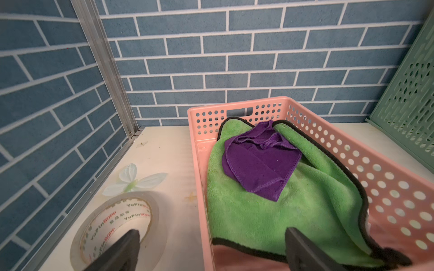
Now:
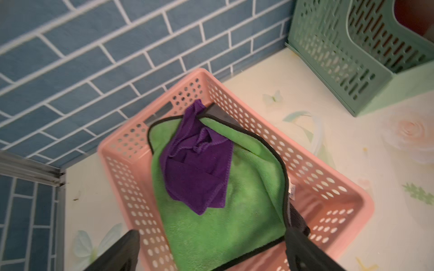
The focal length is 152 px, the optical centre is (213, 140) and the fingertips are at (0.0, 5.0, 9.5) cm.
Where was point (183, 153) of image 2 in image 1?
[248, 145]
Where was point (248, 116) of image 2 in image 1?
[327, 133]
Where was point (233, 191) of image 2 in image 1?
[289, 194]
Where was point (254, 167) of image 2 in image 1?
[320, 182]
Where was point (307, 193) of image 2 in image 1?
[388, 239]
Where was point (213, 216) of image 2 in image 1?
[260, 205]
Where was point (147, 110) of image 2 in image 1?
[234, 104]
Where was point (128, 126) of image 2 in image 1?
[215, 107]
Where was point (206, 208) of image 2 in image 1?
[258, 191]
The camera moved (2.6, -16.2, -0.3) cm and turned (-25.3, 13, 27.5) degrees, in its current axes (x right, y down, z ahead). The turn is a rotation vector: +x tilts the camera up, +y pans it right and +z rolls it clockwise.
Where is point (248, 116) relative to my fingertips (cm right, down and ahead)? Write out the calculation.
In image 1: (327, 133)
Lens distortion: small
Without the rotation = (327, 133) rotated by (25.3, -13, -27.5) degrees = (265, 17)
Parallax in y = 17 - 116 = -99 px
Pixels from centre = 17 - 140 = -123 px
Depth = (focal length * move down - pixels from centre * move ahead) / parallax = (152 * (-16.2) - (-123) * (-0.3)) / (-99) = (-2462.4 - 36.9) / (-99) = -2499.3 / (-99) = 25.2 cm
Right of the camera ≈ 5.8 cm
Down from the camera ≈ -3.7 cm
From the fingertips = (right, down, depth) - fingertips = (5.8, -3.7, 25.2) - (0.0, 5.0, 9.5) = (5.8, -8.7, 15.7) cm
Between the fingers? no
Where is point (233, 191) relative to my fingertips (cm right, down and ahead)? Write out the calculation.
In image 1: (289, 194)
Lens distortion: small
Without the rotation = (289, 194) rotated by (25.3, -13, -27.5) degrees = (249, 96)
Parallax in y = 96 - 191 = -95 px
Pixels from centre = 96 - 140 = -44 px
Depth = (focal length * move down - pixels from centre * move ahead) / parallax = (152 * (-16.2) - (-44) * (-0.3)) / (-95) = (-2462.4 - 13.2) / (-95) = -2475.6 / (-95) = 26.1 cm
Right of the camera ≈ 3.3 cm
Down from the camera ≈ 8.2 cm
From the fingertips = (right, down, depth) - fingertips = (3.3, 8.2, 26.1) - (0.0, 5.0, 9.5) = (3.3, 3.2, 16.6) cm
Between the fingers? no
